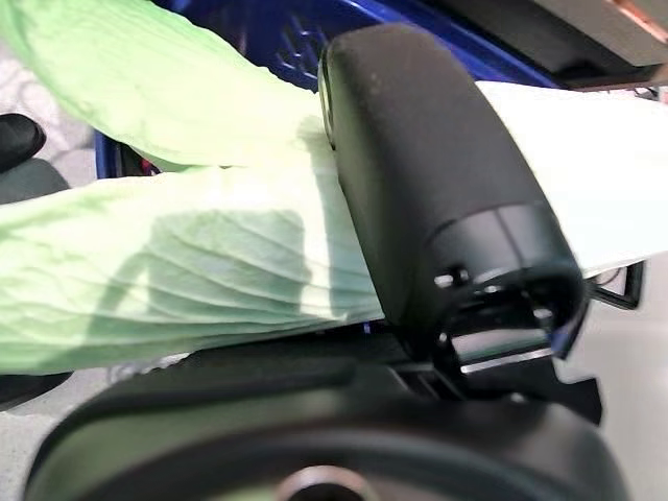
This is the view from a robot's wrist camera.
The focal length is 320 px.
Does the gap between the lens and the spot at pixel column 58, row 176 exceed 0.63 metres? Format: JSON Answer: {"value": false}
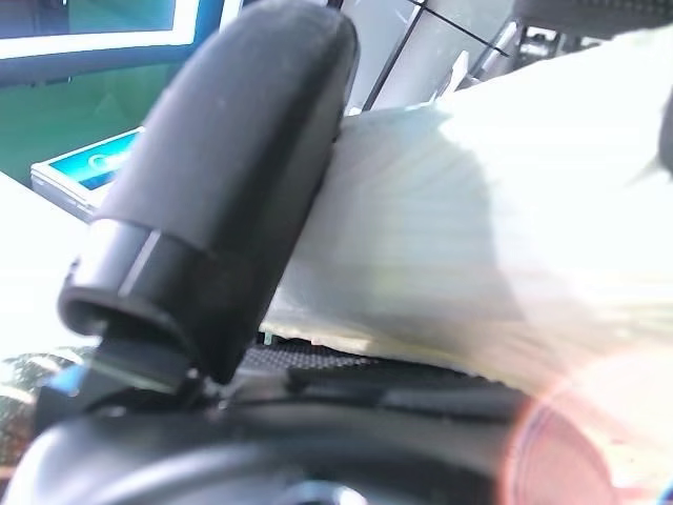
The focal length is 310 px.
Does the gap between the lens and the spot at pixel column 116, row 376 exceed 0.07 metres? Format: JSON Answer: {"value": false}
